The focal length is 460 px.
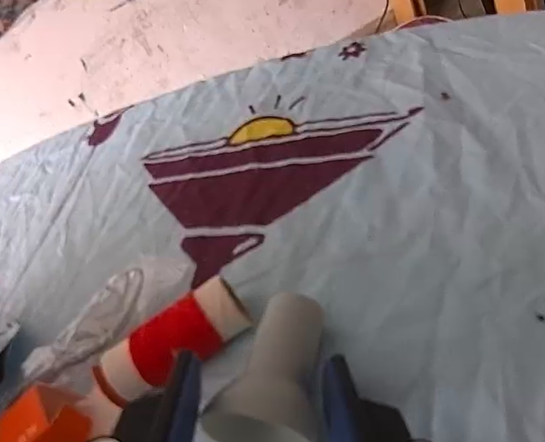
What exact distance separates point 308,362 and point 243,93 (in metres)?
0.19

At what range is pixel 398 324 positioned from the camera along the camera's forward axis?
13.6 cm

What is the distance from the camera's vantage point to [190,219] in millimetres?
215

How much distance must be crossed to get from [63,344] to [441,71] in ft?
0.72

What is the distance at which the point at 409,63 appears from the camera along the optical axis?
22.3 centimetres

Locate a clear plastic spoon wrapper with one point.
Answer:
[104,323]

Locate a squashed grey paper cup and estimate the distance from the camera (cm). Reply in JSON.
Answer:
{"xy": [271, 393], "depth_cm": 11.2}

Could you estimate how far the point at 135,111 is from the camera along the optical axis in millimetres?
332

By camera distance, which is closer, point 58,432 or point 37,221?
point 58,432

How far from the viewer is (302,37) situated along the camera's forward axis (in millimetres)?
1601

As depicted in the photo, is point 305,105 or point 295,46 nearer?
point 305,105

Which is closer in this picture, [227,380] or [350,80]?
[227,380]

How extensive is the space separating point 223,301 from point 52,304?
12.7cm

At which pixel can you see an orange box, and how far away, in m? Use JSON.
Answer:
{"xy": [34, 437], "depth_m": 0.134}

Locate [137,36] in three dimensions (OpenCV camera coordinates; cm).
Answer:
(-42.7, -60.2, 134.1)

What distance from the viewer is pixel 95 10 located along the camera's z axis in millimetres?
1235

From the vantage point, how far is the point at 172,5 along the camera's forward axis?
1.34 meters

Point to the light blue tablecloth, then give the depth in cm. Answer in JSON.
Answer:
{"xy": [512, 208], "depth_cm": 14.4}

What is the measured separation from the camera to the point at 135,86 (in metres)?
1.42

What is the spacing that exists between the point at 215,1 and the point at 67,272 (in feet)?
4.58

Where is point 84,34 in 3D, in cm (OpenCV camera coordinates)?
(-57.6, -59.5, 125.7)
